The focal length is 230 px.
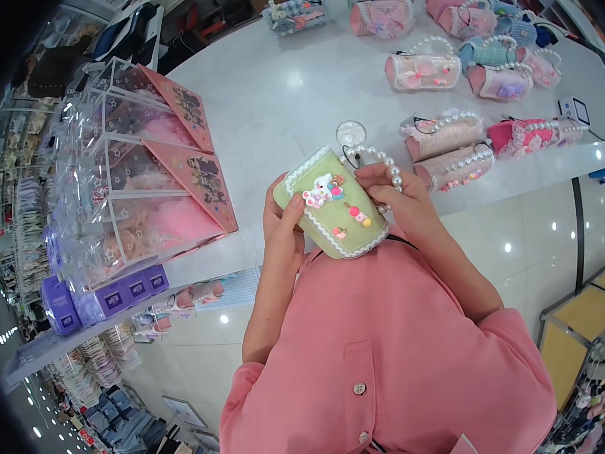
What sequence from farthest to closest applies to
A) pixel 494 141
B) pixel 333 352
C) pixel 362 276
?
pixel 494 141
pixel 362 276
pixel 333 352

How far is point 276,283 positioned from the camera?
1.096 feet

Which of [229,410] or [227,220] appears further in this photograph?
[227,220]

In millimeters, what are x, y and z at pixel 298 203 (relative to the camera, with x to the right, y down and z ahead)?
(-5, -29, 292)

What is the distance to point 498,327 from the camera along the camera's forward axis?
0.693ft

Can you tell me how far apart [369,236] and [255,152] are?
342 millimetres

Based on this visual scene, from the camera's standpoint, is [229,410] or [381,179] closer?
[229,410]

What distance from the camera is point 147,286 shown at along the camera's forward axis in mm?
522

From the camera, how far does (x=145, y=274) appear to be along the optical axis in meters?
0.528

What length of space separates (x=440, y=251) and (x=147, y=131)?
524 millimetres

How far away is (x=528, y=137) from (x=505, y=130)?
5.6 centimetres

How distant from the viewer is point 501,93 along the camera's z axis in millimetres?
303

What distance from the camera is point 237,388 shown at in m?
0.250

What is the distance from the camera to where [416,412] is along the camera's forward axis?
0.118 metres

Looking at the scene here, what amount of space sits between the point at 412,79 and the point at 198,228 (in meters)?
0.503

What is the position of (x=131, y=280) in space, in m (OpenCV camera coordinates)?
(-0.451, 0.128, 0.469)

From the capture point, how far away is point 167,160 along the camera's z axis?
34.1 centimetres

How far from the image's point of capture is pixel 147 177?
1.048ft

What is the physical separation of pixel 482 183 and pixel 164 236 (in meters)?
0.647

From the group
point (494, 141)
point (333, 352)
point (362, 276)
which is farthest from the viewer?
point (494, 141)

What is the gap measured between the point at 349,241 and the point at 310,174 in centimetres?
10.5

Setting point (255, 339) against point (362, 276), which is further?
point (255, 339)

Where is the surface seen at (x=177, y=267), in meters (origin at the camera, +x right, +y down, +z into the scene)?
(-0.376, 0.113, 0.610)
